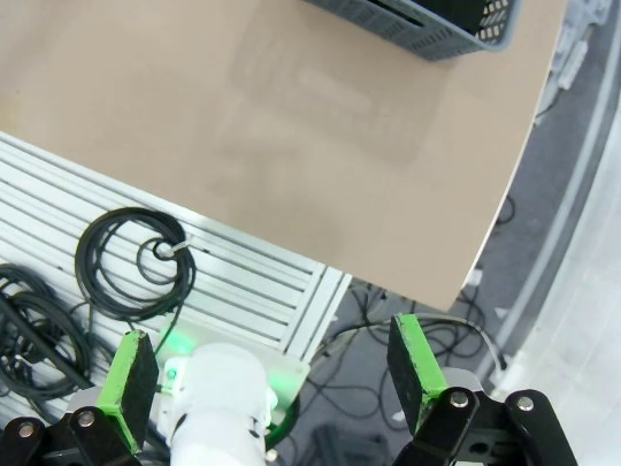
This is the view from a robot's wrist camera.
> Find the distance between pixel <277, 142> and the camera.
44.1 centimetres
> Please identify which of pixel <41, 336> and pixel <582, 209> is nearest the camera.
Pixel <41, 336>
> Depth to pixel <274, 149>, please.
44.1 centimetres
